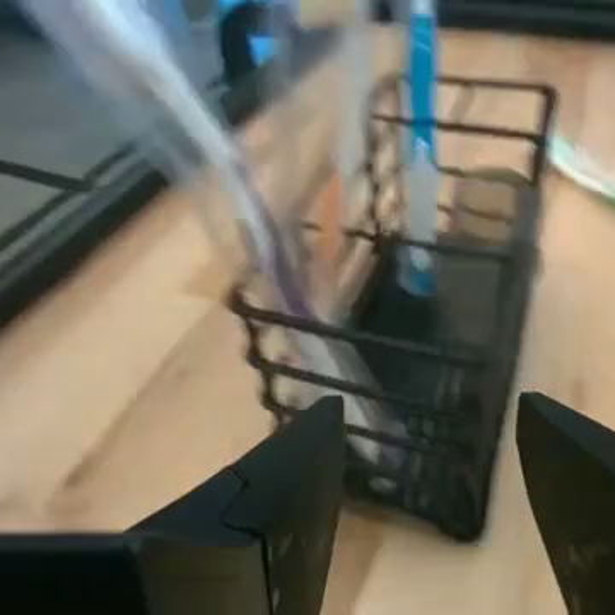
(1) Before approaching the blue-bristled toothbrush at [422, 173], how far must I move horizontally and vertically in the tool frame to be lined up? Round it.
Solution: right by 1 cm, up by 3 cm
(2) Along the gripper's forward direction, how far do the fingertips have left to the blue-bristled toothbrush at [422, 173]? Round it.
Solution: about 16 cm
